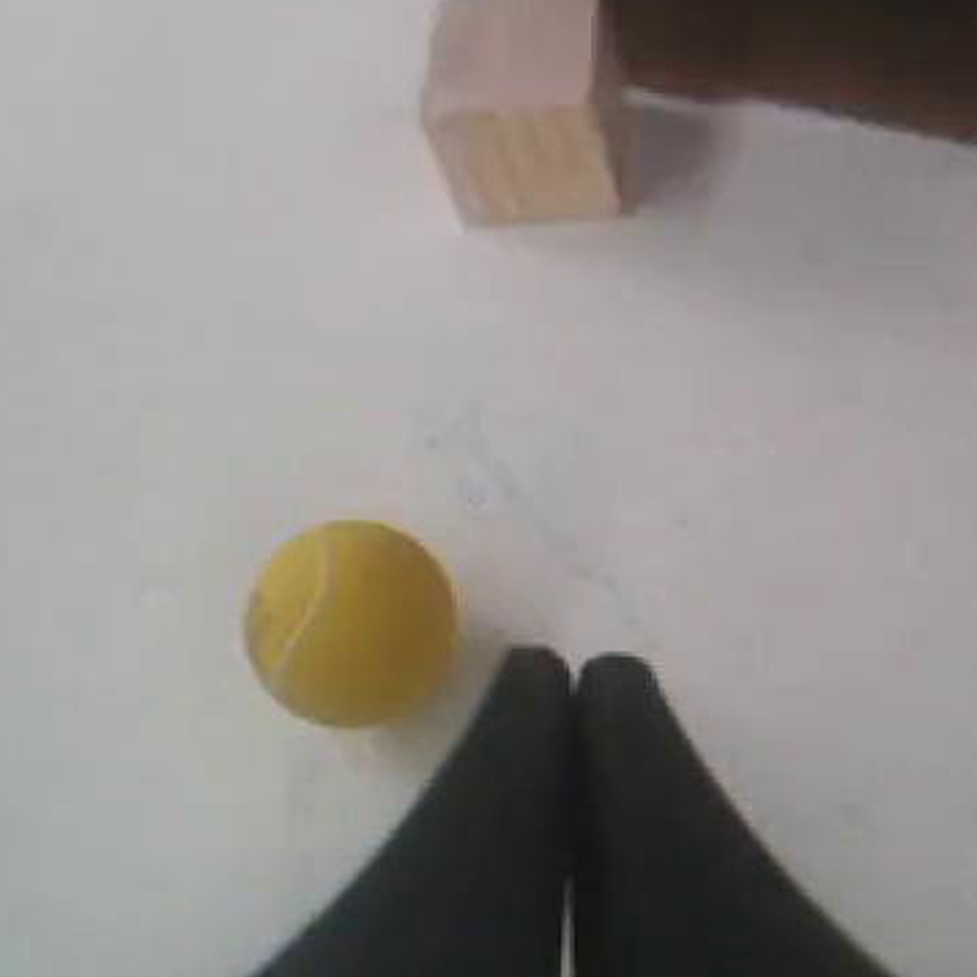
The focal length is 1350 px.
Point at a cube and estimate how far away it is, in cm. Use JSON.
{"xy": [526, 105], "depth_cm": 44.3}
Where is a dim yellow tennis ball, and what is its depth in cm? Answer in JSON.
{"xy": [348, 625], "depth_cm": 35.7}
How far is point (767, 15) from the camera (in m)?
0.522
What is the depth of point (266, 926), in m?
0.375
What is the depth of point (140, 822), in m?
0.398
